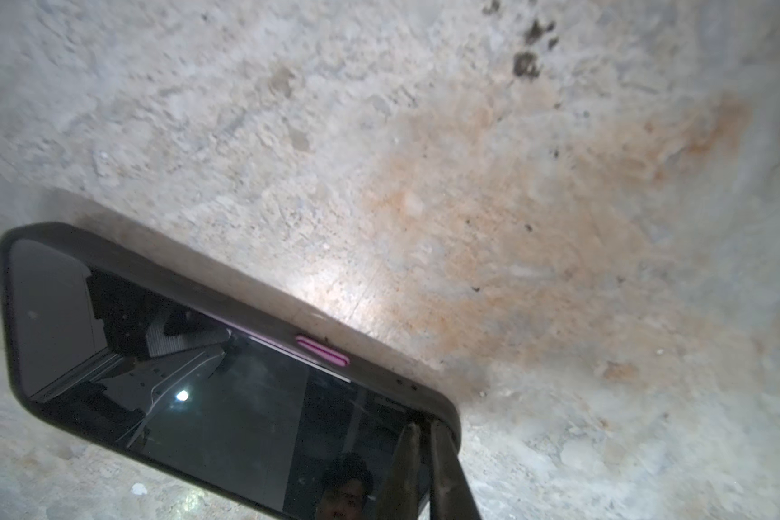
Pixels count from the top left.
After a pan to centre the matte black case at (101, 253) that stops halfway, on which side of centre does the matte black case at (101, 253) remain, right or left? Left
To drag the matte black case at (101, 253) toward the centre of the photo, which way should it be pulled, left or right? Right
